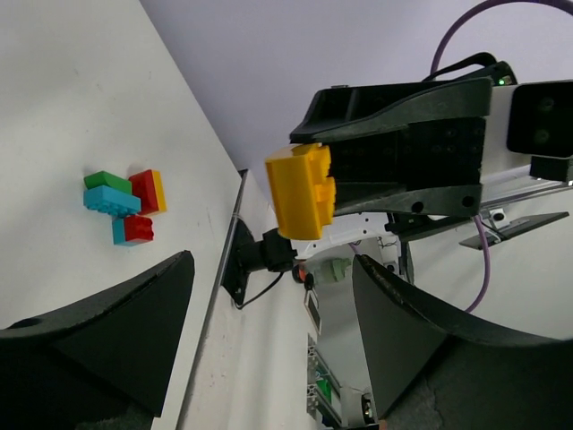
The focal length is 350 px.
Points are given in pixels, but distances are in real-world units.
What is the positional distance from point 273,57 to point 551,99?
648 millimetres

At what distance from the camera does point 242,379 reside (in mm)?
677

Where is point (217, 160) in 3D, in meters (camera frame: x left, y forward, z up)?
(0.158, 0.811, 0.131)

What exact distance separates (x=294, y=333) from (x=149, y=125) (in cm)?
68.7

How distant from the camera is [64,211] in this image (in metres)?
0.395

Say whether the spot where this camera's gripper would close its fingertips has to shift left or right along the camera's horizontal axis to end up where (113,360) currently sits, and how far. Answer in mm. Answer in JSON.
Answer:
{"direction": "left", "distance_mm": 35}

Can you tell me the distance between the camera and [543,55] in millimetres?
717

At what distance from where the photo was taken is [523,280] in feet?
4.082

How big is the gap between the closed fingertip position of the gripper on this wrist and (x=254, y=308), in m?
0.684

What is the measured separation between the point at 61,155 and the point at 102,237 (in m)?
0.109

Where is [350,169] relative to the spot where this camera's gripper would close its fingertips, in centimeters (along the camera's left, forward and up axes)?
(-5.0, 8.7, 5.0)

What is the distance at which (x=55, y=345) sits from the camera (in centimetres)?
6.2

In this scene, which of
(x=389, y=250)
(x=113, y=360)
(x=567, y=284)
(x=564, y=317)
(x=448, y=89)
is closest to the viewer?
(x=113, y=360)

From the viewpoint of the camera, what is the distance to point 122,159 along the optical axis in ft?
1.669

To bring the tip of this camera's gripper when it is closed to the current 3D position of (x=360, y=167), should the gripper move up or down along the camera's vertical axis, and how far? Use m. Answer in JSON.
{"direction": "up", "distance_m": 0.051}

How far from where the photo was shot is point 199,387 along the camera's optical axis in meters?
0.535

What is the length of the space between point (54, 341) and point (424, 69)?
849 millimetres

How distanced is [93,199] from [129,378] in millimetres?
384

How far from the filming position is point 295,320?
1047 mm

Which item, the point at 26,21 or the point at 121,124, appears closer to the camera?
the point at 26,21

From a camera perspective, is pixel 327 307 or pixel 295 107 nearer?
pixel 295 107

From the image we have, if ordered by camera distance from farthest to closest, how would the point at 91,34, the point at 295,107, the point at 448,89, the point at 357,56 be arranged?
1. the point at 295,107
2. the point at 357,56
3. the point at 91,34
4. the point at 448,89

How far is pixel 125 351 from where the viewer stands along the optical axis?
8.9 cm

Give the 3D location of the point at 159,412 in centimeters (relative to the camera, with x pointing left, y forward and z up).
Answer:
(4.1, 11.4, -6.4)

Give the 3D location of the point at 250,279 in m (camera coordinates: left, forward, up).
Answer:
(0.082, 0.819, -0.146)

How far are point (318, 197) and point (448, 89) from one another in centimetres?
11.8

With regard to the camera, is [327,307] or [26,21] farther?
[327,307]
